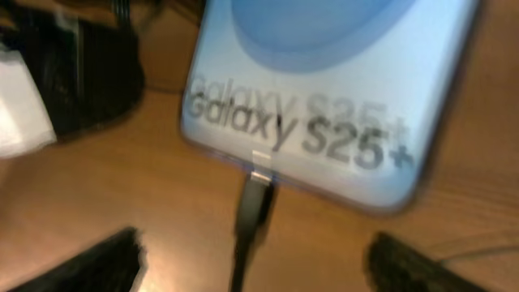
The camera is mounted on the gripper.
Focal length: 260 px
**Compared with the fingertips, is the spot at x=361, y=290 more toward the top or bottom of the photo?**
Bottom

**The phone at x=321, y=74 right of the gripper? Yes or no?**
Yes

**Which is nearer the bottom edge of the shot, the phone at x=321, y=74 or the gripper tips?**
The gripper tips

